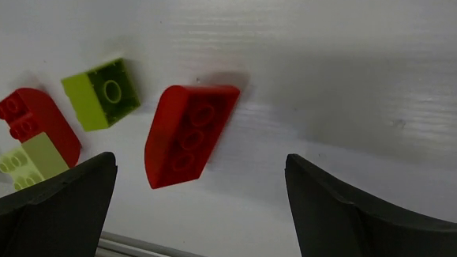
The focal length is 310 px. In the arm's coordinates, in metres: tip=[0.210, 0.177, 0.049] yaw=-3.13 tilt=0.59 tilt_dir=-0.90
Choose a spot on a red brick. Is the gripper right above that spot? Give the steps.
Red brick: at (189, 134)
Spot straight below the gripper: (216, 140)
Offset right in the picture ≈ -0.009 m
Offset up in the picture ≈ 0.009 m
Picture right, in the arm's axes = (cos(yaw), sin(yaw)) = (cos(-3.13), sin(-3.13)) = (-1.000, -0.012)
Picture up, in the arm's axes = (-sin(yaw), cos(yaw)) = (0.012, -1.000)
Move = offset right × picture right + offset up × picture up = -0.009 × (-1.000, -0.012) + 0.009 × (0.012, -1.000) = (0.009, -0.009) m
Target = tip + move = (0.210, 0.177) + (0.009, -0.009) = (0.219, 0.168) m
Length of the move = √(0.009² + (-0.009)²) = 0.013 m
Lined up (within 0.02 m)? 0.013 < 0.02, so yes
